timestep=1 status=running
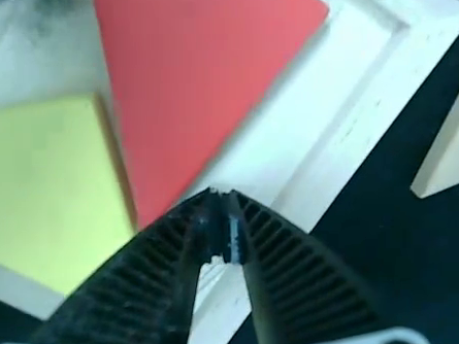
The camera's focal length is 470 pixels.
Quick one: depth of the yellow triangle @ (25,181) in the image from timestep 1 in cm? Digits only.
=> 12.0
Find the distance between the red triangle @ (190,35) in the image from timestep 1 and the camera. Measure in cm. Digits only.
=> 10.7
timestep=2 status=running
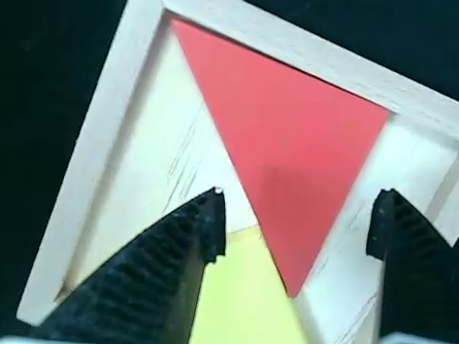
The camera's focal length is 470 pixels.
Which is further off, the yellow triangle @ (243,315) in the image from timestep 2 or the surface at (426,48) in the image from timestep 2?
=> yellow triangle @ (243,315) in the image from timestep 2
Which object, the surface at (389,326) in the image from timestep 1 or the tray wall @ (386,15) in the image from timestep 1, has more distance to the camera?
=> tray wall @ (386,15) in the image from timestep 1
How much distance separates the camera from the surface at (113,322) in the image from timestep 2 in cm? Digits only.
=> 8.7
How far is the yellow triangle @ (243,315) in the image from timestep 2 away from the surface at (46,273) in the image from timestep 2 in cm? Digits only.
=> 6.8
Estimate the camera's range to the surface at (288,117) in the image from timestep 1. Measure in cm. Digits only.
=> 11.5
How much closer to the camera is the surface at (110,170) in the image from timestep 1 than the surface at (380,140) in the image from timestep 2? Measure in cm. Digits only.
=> 3.0
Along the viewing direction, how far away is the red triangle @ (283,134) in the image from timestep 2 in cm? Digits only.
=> 14.8
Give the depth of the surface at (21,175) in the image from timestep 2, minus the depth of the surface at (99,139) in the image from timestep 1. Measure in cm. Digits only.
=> 4.1
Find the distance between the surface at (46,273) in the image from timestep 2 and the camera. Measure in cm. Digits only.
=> 16.3
